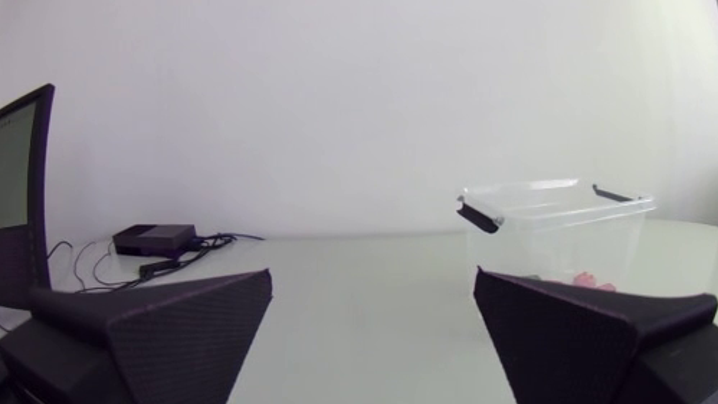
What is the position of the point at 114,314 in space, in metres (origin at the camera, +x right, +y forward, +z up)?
(-0.044, 0.043, -0.020)

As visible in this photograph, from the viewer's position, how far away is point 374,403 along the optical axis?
29.9cm

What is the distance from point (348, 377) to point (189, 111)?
2.528ft

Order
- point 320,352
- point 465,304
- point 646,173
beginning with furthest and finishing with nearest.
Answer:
1. point 646,173
2. point 465,304
3. point 320,352

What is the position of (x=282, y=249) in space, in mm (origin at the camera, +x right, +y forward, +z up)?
(-184, 768, -115)

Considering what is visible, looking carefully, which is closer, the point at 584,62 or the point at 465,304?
the point at 465,304

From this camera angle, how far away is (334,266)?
65.9cm

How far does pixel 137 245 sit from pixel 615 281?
1042mm

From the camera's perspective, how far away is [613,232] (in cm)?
33.1

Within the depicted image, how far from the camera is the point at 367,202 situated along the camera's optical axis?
80.8 cm

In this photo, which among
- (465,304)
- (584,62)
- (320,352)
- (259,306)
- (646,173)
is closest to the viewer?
(259,306)

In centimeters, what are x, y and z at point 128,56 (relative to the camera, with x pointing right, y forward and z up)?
(-71.2, 74.4, 43.7)

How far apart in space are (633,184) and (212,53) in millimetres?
1278

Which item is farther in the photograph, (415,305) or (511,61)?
(511,61)

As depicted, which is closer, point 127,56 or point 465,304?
point 465,304

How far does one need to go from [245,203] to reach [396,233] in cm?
40.4

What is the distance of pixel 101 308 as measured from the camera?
4.5cm

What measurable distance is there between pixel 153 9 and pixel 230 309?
104.6cm

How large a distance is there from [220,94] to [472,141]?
2.139ft

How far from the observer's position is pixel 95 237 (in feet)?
2.974

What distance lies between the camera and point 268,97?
759mm

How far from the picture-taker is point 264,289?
0.098 metres

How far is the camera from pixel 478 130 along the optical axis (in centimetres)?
74.5
